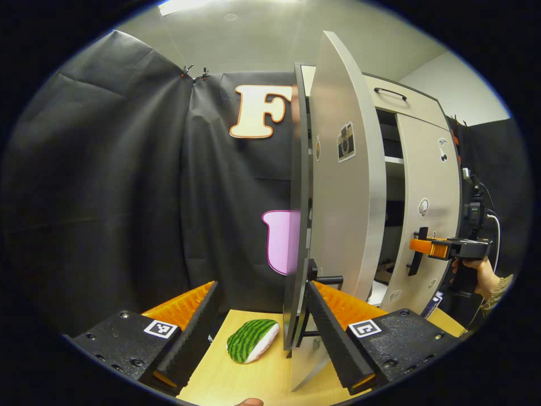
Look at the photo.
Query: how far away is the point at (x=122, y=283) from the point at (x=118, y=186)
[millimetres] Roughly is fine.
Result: around 312 mm
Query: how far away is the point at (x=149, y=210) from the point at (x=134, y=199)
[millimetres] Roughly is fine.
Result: around 72 mm
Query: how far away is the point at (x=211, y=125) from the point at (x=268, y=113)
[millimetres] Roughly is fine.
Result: around 234 mm
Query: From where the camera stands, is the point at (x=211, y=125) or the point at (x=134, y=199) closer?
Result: the point at (x=134, y=199)
